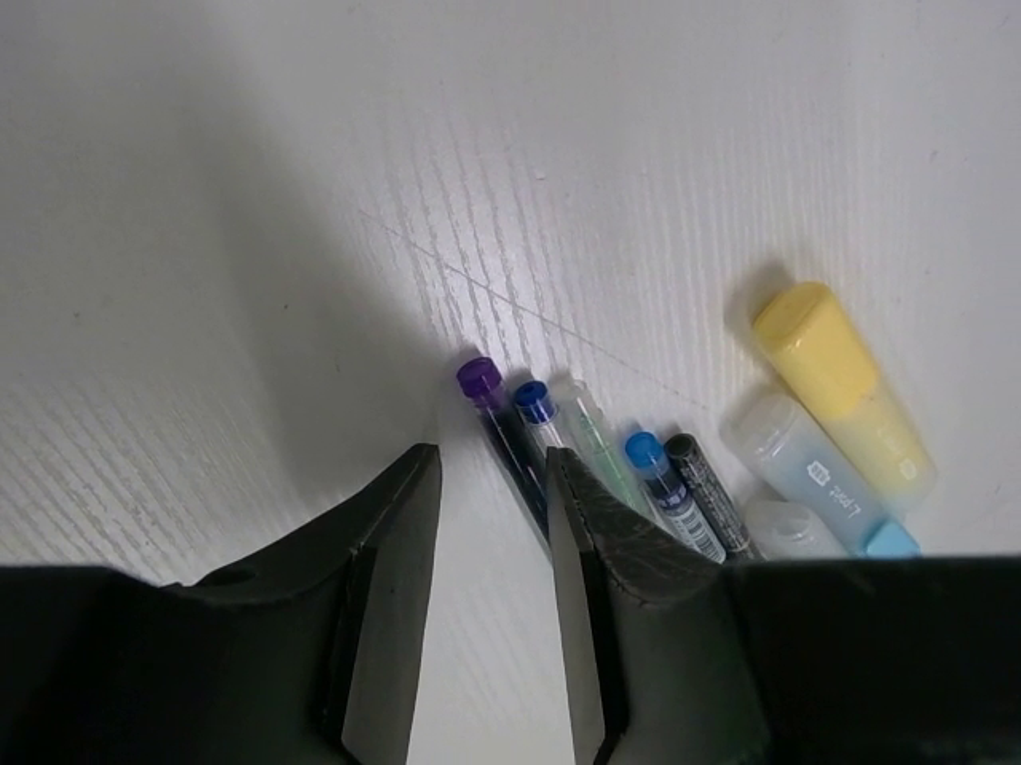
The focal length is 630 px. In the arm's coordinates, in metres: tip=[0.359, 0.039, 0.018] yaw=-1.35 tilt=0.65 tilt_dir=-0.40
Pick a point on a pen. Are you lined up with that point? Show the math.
Pen: pixel (480, 381)
Where the gripper would land if lowered straight down: (479, 446)
Error right in the image ≈ -0.001 m
Error up in the image ≈ 0.020 m
Image right, in the arm's axes = (cos(yaw), sin(yaw)) = (cos(-1.35), sin(-1.35)) = (0.219, -0.976)
Image up, in the arm's axes = (-sin(yaw), cos(yaw)) = (0.976, 0.219)
Move = error right × image right + error up × image up = -0.001 × (0.219, -0.976) + 0.020 × (0.976, 0.219) = (0.019, 0.005) m
New position = tip + move = (0.359, 0.039) + (0.019, 0.005) = (0.378, 0.044) m
Distance to move = √(0.019² + 0.005²) = 0.01965 m
Lined up (within 0.02 m)? 0.01965 < 0.02, so yes
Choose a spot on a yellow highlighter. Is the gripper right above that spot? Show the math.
Yellow highlighter: pixel (806, 335)
Where the gripper would land if lowered straight down: (479, 446)
Error right in the image ≈ 0.086 m
Error up in the image ≈ 0.023 m
Image right, in the arm's axes = (cos(yaw), sin(yaw)) = (cos(-1.35), sin(-1.35)) = (0.219, -0.976)
Image up, in the arm's axes = (-sin(yaw), cos(yaw)) = (0.976, 0.219)
Move = error right × image right + error up × image up = 0.086 × (0.219, -0.976) + 0.023 × (0.976, 0.219) = (0.041, -0.079) m
New position = tip + move = (0.359, 0.039) + (0.041, -0.079) = (0.400, -0.040) m
Distance to move = √(0.041² + (-0.079)²) = 0.089 m
Lined up (within 0.02 m)? 0.089 ≥ 0.02, so no
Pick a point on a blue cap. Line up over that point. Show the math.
Blue cap: pixel (533, 402)
Where the gripper would land if lowered straight down: (479, 446)
Error right in the image ≈ 0.012 m
Error up in the image ≈ 0.013 m
Image right, in the arm's axes = (cos(yaw), sin(yaw)) = (cos(-1.35), sin(-1.35)) = (0.219, -0.976)
Image up, in the arm's axes = (-sin(yaw), cos(yaw)) = (0.976, 0.219)
Move = error right × image right + error up × image up = 0.012 × (0.219, -0.976) + 0.013 × (0.976, 0.219) = (0.015, -0.009) m
New position = tip + move = (0.359, 0.039) + (0.015, -0.009) = (0.374, 0.030) m
Distance to move = √(0.015² + (-0.009)²) = 0.017 m
Lined up before the move (within 0.02 m)? 0.017 < 0.02, so yes
